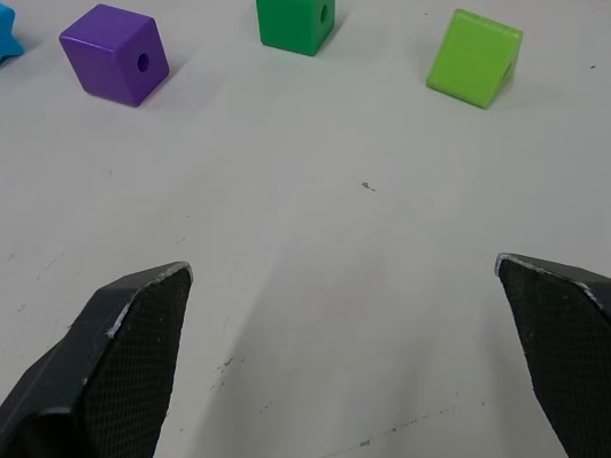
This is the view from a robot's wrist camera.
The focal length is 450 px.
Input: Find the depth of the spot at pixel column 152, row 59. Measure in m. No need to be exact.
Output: 0.19 meters
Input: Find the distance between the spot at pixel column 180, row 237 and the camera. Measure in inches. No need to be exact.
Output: 6 inches
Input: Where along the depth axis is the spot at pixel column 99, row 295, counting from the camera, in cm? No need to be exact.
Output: 7 centimeters
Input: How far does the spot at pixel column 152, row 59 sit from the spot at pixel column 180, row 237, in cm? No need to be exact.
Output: 9 centimeters
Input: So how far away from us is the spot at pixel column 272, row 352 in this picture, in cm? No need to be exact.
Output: 13 centimeters
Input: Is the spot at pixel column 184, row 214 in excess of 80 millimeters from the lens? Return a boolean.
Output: True
